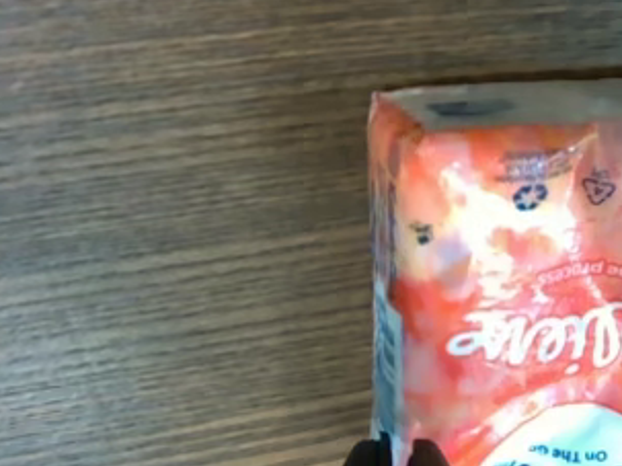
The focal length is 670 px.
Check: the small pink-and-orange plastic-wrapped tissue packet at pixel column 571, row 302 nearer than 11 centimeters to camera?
Yes.

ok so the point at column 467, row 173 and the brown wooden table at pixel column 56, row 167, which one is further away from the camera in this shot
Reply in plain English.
Of the point at column 467, row 173 and the brown wooden table at pixel column 56, row 167, the one farther from the camera is the brown wooden table at pixel column 56, row 167.

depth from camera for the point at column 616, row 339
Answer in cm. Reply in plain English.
The estimated depth of the point at column 616, row 339 from the camera is 9.0 centimeters.

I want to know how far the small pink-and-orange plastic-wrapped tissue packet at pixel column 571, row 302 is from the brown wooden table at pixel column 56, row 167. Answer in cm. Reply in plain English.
The straight-line distance between the small pink-and-orange plastic-wrapped tissue packet at pixel column 571, row 302 and the brown wooden table at pixel column 56, row 167 is 7.8 centimeters.

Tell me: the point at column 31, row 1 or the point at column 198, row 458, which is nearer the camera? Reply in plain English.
Looking at the point at column 31, row 1 and the point at column 198, row 458, what sits nearer the lens is the point at column 31, row 1.

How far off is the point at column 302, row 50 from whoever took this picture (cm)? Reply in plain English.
The distance between the lens and the point at column 302, row 50 is 9.9 centimeters.

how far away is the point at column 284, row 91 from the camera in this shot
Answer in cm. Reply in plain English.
The distance from the camera to the point at column 284, row 91 is 10.2 centimeters.

